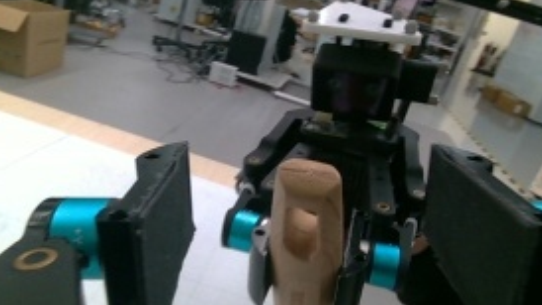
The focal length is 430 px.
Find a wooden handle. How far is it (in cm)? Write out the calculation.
Position in the image: (305, 222)
Endpoints: (271, 257), (341, 257)
Apparent size = 341 - 271 = 70 px
Physical size ≈ 2.1 cm
Depth = focal length * physical size / apparent size = 430 * 2.1 / 70 = 12.9 cm
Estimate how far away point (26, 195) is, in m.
0.44
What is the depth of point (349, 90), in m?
0.20
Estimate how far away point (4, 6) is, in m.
2.21
